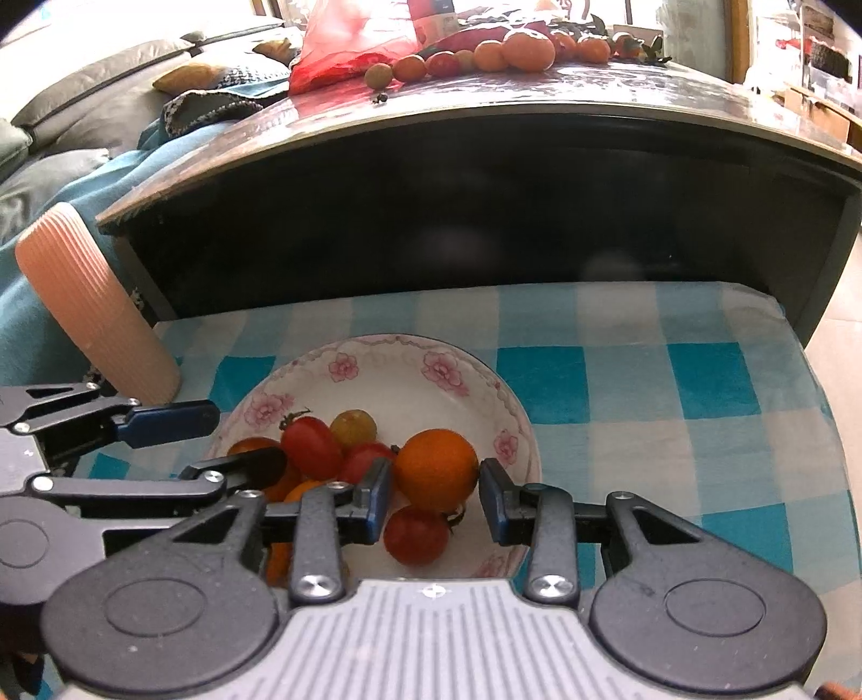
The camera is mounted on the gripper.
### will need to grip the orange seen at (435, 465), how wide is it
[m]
0.029m.

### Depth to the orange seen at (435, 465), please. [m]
0.132m.

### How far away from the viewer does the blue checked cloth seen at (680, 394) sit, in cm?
20.4cm.

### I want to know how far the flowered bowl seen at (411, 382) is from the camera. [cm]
23.5cm.

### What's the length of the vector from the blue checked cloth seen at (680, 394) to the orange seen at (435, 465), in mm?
163mm.

